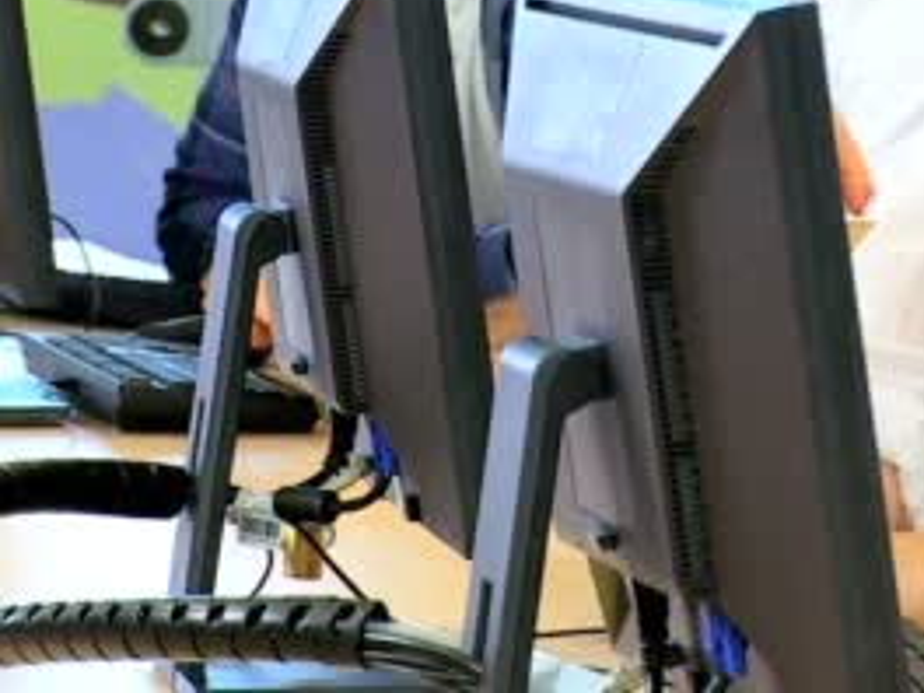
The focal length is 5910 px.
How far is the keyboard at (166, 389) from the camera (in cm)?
418.9
